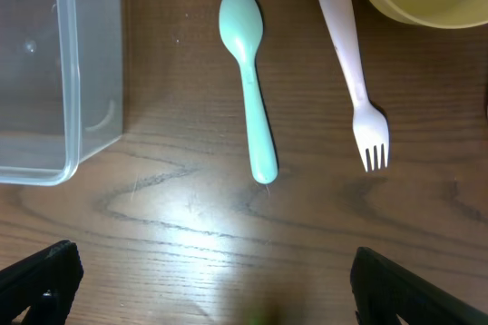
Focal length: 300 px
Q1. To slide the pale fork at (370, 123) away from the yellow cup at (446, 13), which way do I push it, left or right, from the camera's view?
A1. left

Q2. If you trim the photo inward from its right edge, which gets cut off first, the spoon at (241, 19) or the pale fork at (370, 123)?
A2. the pale fork

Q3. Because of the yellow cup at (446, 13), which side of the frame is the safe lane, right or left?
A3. left

